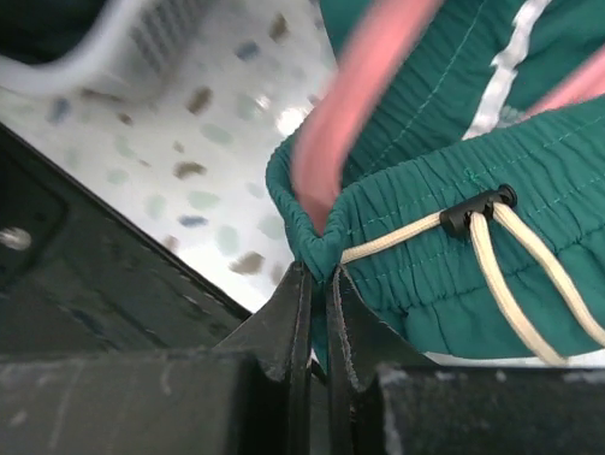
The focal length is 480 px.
- What distance separates pixel 136,421 from the camera? [centimetres] No need to be exact.
- 3 cm.
- I'd like the distance from the camera to pixel 339,321. [centimetres] No need to be exact.
- 10 cm.
- Estimate the camera's range to pixel 545,328. [centimetres] No need to be exact.
- 16 cm.
- I'd like the distance from the camera to pixel 83,340. [centimetres] No need to be exact.
- 30 cm.
